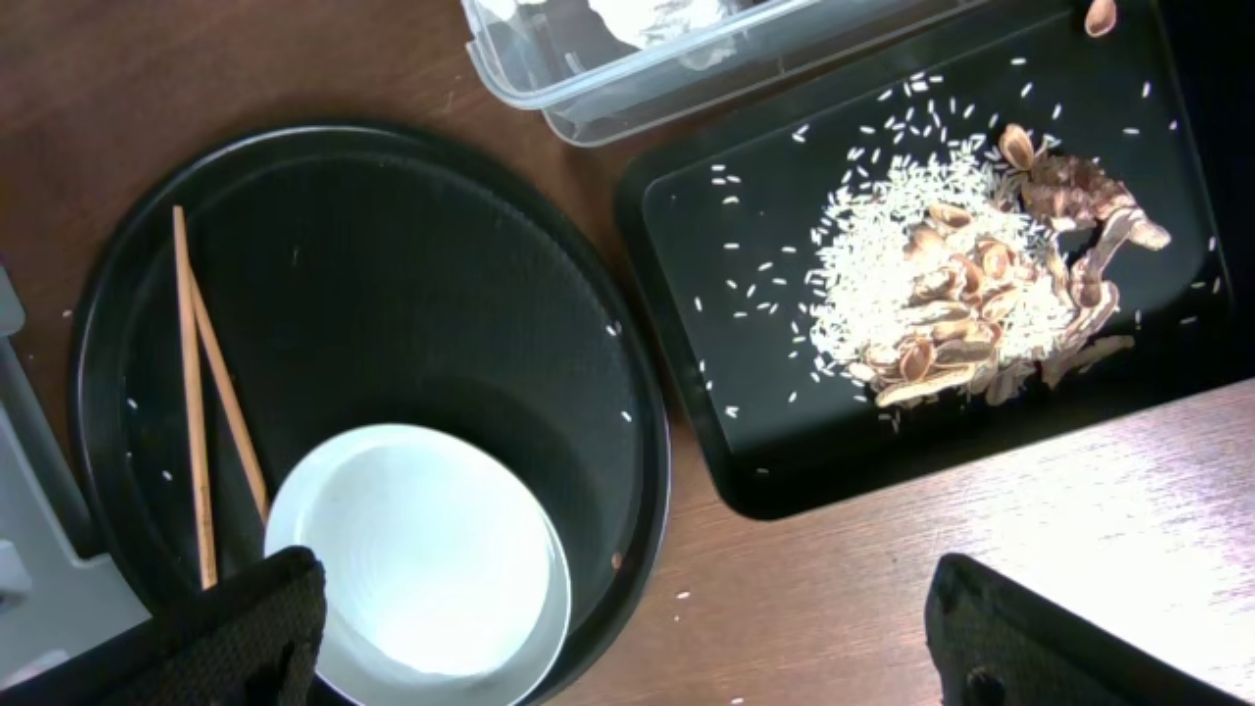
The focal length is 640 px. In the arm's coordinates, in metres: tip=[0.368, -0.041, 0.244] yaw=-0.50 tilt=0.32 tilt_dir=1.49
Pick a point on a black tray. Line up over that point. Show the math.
Black tray: at (808, 452)
Going straight down, the gripper lands at: (685, 353)
Offset right in the picture ≈ 0.066 m
Offset up in the picture ≈ -0.052 m
Picture right, in the arm's axes = (cos(yaw), sin(yaw)) = (cos(-0.50), sin(-0.50)) = (0.878, -0.479)
Picture up, in the arm's axes = (-sin(yaw), cos(yaw)) = (0.479, 0.878)
Move = offset right · picture right + offset up · picture up = 0.066 · (0.878, -0.479) + (-0.052) · (0.479, 0.878) = (0.033, -0.077) m
Goal = tip + move = (0.368, -0.041) + (0.033, -0.077) = (0.401, -0.118) m
Distance to move = √(0.033² + (-0.077)²) = 0.084 m
Lined up already (within 0.02 m)? 0.084 ≥ 0.02, so no
